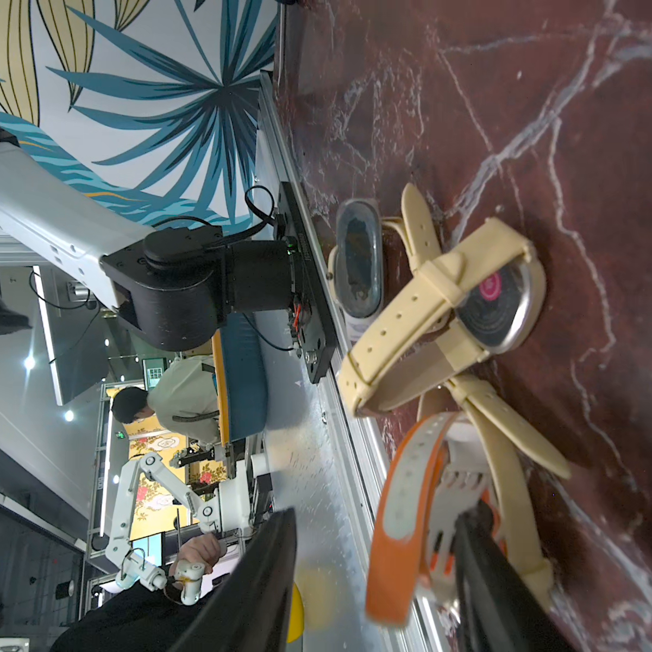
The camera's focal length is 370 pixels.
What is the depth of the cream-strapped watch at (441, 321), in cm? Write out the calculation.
True size ≈ 7.2 cm
Edges: (339, 388), (537, 260)
Apparent size = sqrt((537 - 339)^2 + (388 - 260)^2) = 236 px
Depth = focal length * true size / apparent size = 370 * 7.2 / 236 = 11.3 cm
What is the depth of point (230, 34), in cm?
45.8
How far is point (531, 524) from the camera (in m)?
0.107
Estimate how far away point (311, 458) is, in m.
0.388
